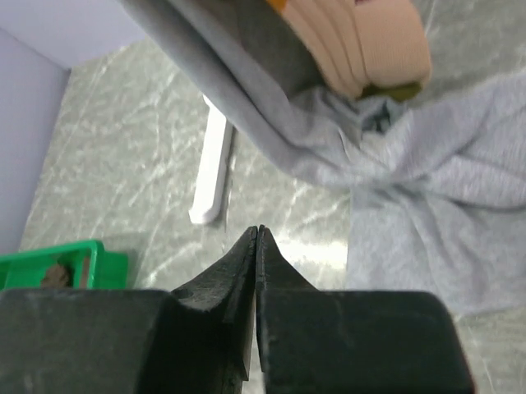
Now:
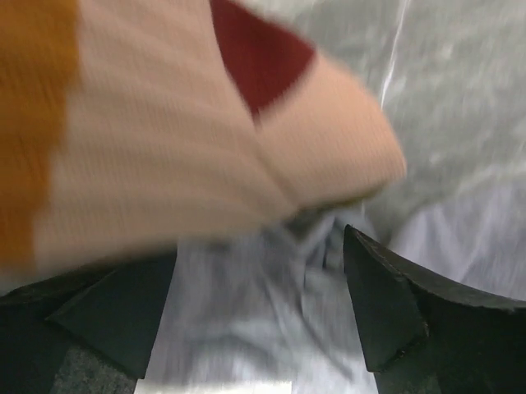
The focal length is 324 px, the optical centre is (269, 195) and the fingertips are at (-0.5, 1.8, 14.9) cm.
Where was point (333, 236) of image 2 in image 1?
[386, 111]
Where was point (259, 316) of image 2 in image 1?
[333, 144]
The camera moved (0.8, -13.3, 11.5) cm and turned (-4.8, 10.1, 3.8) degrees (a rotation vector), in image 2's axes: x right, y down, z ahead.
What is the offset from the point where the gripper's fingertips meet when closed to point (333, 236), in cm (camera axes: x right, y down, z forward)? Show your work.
In image 1: (386, 111)
Lens distortion: small
Corrected for the turn = (386, 111) rotated by (4.8, -10.1, -3.8) degrees = (320, 80)
Shift in y = 80 - 236 = -156 px
Pixels from centre = 80 - 195 = -115 px
Depth = (focal length * move down - pixels from centre * move ahead) / shift = (324 * (-13.3) - (-115) * 11.5) / (-156) = (-4309.2 - (-1322.5)) / (-156) = -2986.7 / (-156) = 19.1 cm
Right of the camera = (x - centre x) * depth / focal length = (333 - 269) * 19.1 / 324 = 3.8 cm
Down from the camera = (y - centre y) * depth / focal length = (236 - 195) * 19.1 / 324 = 2.4 cm
From the fingertips = (right, down, depth) - fingertips = (3.8, 2.4, 19.1) - (-0.5, 1.8, 14.9) = (4.3, 0.6, 4.2) cm
If I closed now, would that point be between the fingertips? no
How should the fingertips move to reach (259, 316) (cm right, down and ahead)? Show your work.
In image 1: (333, 144)
Lens distortion: small
Corrected for the turn = (333, 144) rotated by (4.8, -10.1, -3.8) degrees = (271, 115)
Shift in y = 115 - 316 = -201 px
Pixels from centre = 115 - 195 = -80 px
Depth = (focal length * move down - pixels from centre * move ahead) / shift = (324 * (-13.3) - (-80) * 11.5) / (-201) = (-4309.2 - (-920)) / (-201) = -3389.2 / (-201) = 16.9 cm
Right of the camera = (x - centre x) * depth / focal length = (259 - 269) * 16.9 / 324 = -0.5 cm
Down from the camera = (y - centre y) * depth / focal length = (316 - 195) * 16.9 / 324 = 6.3 cm
From the fingertips = (right, down, depth) - fingertips = (-0.5, 6.3, 16.9) - (-0.5, 1.8, 14.9) = (0.0, 4.5, 2.0) cm
If I closed now, would that point be between the fingertips? no
